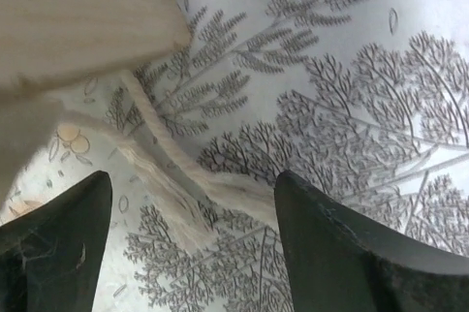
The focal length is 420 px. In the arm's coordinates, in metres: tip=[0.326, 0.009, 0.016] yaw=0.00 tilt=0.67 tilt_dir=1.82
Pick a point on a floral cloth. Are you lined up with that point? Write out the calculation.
Floral cloth: at (386, 70)
Where the gripper would land if lowered straight down: (200, 168)
Offset right in the picture ~ 0.064 m
Offset up in the picture ~ 0.039 m
Picture right, in the arm's axes = (cos(yaw), sin(yaw)) = (cos(0.00), sin(0.00)) = (1.000, 0.000)
Picture up, in the arm's axes = (-sin(yaw), cos(yaw)) = (0.000, 1.000)
Move = offset right * picture right + offset up * picture up = 0.064 * (1.000, 0.000) + 0.039 * (0.000, 1.000) = (0.064, 0.039) m
New position = tip + move = (0.326, 0.009) + (0.064, 0.039) = (0.390, 0.048) m
Length of the move = sqrt(0.064**2 + 0.039**2) = 0.075 m
Lined up (within 0.02 m)? 0.075 >= 0.02, so no
